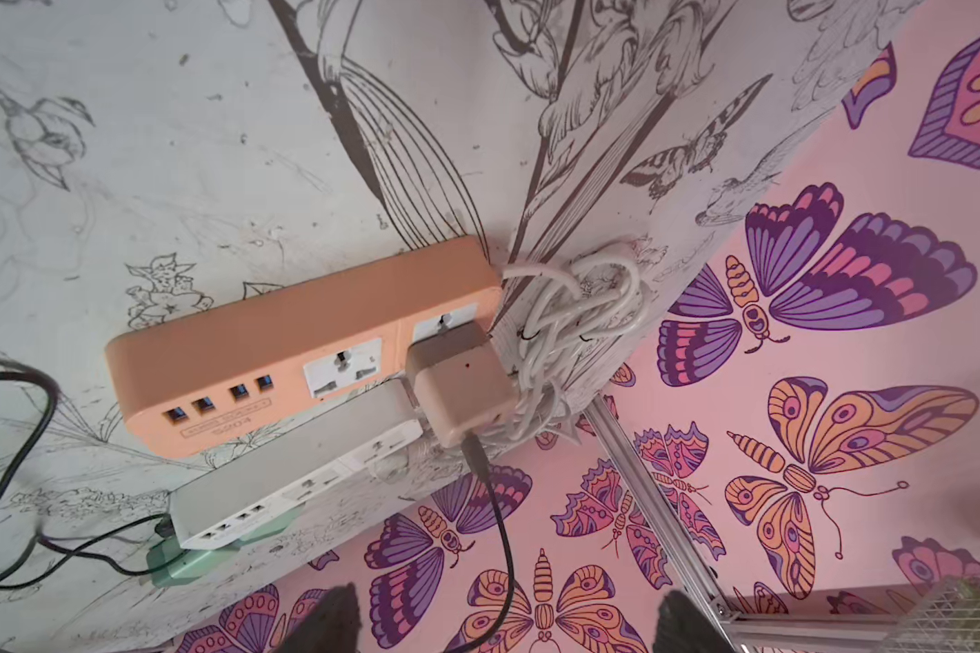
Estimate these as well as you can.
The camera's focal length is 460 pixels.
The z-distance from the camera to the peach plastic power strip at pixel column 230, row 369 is 17 centimeters.
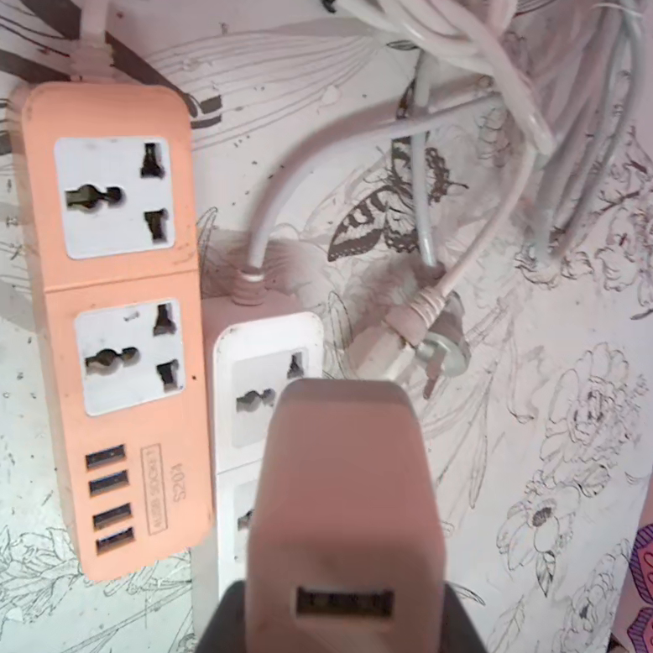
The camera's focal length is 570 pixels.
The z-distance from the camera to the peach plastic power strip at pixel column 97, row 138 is 17 centimeters.
